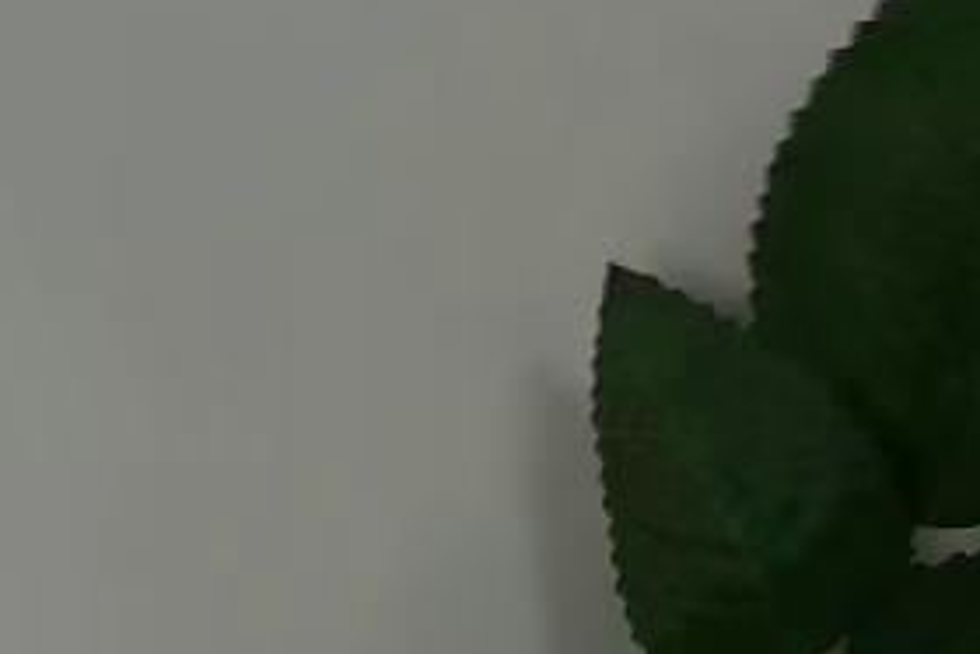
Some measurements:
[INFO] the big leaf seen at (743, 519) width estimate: 4.0 centimeters
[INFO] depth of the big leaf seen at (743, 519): 14.9 centimeters
